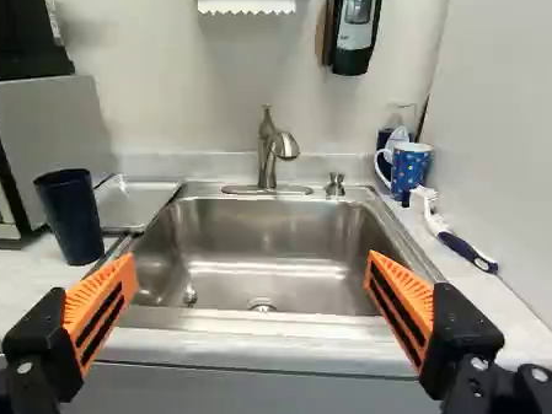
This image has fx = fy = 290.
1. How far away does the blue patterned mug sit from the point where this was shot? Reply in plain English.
I'd estimate 73.0 centimeters.
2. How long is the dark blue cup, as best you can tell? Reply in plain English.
Approximately 18.6 centimeters.
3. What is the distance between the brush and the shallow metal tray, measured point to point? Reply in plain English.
It's about 75.5 centimeters.
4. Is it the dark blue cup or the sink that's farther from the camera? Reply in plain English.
The sink lies farther out.
